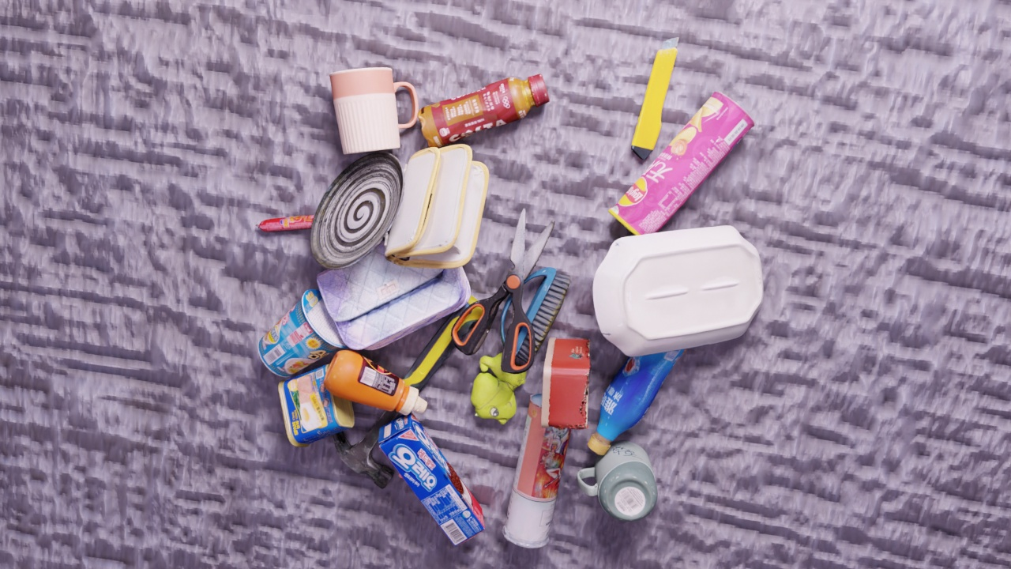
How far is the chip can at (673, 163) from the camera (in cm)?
97.0
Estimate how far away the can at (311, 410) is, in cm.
105.5
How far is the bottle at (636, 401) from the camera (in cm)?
103.2
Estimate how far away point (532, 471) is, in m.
1.02
